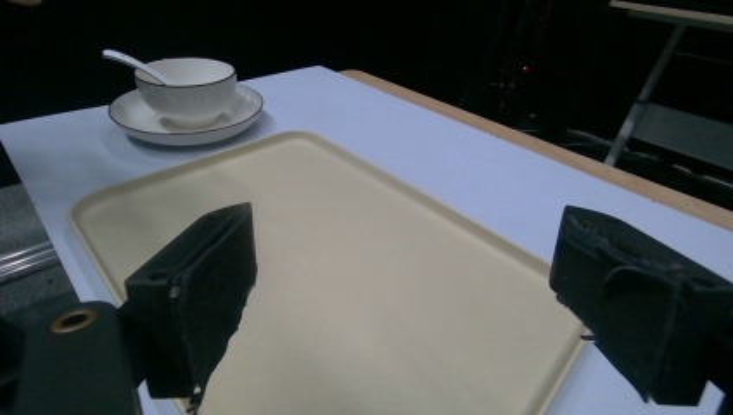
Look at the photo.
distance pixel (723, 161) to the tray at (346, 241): 174 cm.
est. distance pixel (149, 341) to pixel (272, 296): 21 cm.
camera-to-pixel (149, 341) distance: 7 cm.
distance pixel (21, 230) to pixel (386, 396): 142 cm.
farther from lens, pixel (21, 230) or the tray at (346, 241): Pixel (21, 230).
